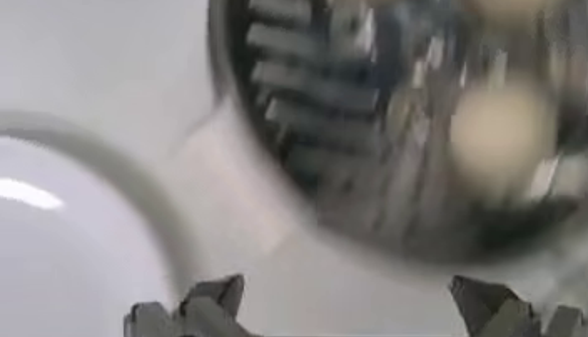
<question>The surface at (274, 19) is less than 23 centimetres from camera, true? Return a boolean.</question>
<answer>False</answer>
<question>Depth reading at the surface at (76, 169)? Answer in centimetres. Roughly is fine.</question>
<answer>45 centimetres.</answer>
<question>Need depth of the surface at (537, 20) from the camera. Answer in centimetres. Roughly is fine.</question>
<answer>38 centimetres.</answer>
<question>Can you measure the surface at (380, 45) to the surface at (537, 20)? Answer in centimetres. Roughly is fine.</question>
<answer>12 centimetres.</answer>
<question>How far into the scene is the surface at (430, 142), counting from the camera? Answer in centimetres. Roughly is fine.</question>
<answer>37 centimetres.</answer>
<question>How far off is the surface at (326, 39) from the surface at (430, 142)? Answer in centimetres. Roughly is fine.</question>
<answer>10 centimetres.</answer>
